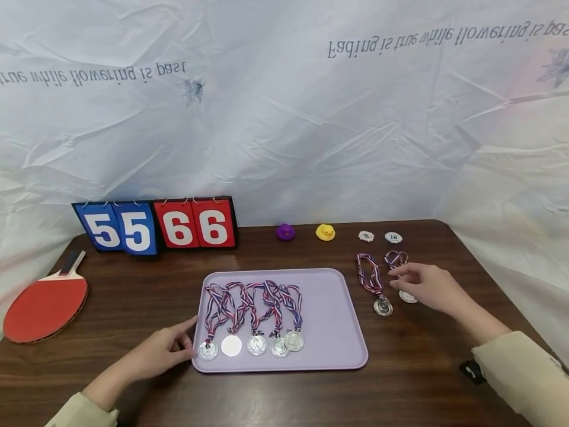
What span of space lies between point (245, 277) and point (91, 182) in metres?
0.399

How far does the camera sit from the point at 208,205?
594 millimetres

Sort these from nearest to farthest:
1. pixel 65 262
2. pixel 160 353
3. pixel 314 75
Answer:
pixel 160 353 → pixel 314 75 → pixel 65 262

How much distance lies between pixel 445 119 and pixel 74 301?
83.6cm

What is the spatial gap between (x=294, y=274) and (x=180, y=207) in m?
0.300

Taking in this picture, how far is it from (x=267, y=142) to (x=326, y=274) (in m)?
0.332

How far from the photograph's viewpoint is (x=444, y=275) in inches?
18.85

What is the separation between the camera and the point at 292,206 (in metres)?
0.679

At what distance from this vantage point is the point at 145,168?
0.572 metres

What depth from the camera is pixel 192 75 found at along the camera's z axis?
432 millimetres

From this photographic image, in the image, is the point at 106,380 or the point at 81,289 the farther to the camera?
the point at 81,289

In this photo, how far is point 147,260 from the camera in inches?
25.20

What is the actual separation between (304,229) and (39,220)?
636mm

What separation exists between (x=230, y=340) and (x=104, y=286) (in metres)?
0.320

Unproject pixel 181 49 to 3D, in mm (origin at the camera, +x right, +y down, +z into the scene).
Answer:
(-153, -268, 388)

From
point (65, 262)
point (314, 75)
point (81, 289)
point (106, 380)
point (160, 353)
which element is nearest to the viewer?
point (106, 380)

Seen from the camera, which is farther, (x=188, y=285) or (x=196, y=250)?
(x=196, y=250)

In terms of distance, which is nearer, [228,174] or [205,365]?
[205,365]

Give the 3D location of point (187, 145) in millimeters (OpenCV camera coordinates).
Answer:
(-201, -157, 552)

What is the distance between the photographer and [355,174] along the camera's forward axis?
0.627 m

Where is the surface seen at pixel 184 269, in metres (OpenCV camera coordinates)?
(-0.237, 0.147, 0.628)

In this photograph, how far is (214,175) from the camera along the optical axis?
58.4cm

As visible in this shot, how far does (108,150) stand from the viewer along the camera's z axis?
0.495 m
